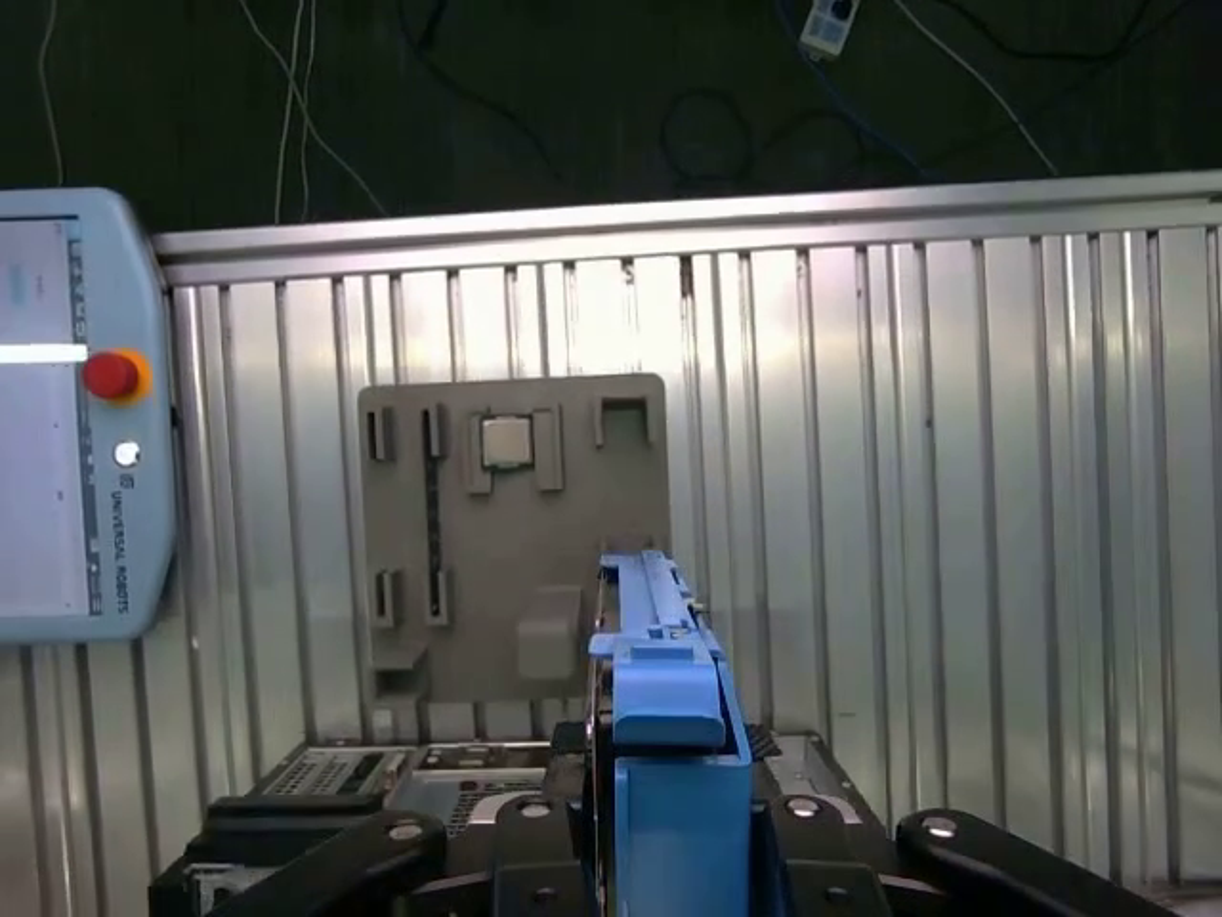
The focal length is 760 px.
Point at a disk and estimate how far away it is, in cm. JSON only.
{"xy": [659, 669], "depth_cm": 13.2}
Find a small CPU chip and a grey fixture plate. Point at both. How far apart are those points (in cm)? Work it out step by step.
Small CPU chip: at (506, 440), depth ≈ 50.4 cm
Grey fixture plate: at (514, 537), depth ≈ 51.4 cm
Gap in the image plane ≈ 6.6 cm
Depth gap = 51.4 − 50.4 = 1.0 cm
Distance = √(gap in the image plane² + depth gap²) = √(6.6² + 1.0²) = 6.7 cm
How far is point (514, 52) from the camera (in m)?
1.326
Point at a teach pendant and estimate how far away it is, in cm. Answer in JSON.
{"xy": [56, 421], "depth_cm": 49.3}
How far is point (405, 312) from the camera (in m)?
0.521
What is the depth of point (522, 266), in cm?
52.0
